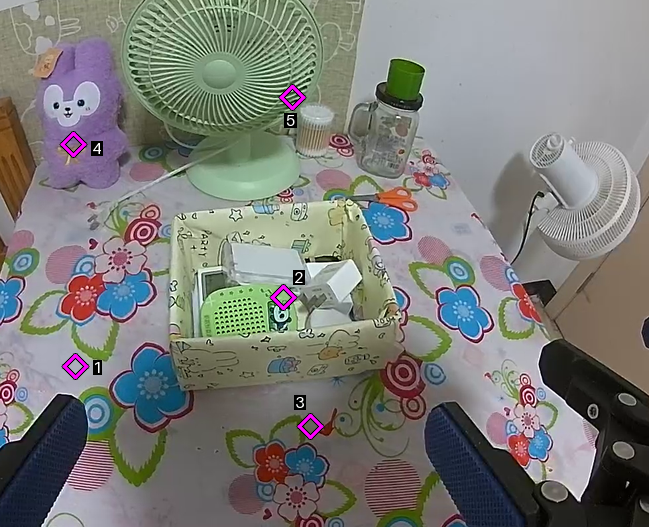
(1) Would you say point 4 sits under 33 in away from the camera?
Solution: Yes.
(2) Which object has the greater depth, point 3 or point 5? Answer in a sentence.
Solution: Point 5 is the farther one.
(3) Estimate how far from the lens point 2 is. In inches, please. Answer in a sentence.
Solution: The depth is 15.2 in.
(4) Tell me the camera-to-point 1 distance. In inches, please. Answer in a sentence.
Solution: It's roughly 13.9 in from the lens.
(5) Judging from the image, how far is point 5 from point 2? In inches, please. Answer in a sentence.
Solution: It comes to 8.9 in.
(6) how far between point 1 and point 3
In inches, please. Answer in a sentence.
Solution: It comes to 9.8 in.
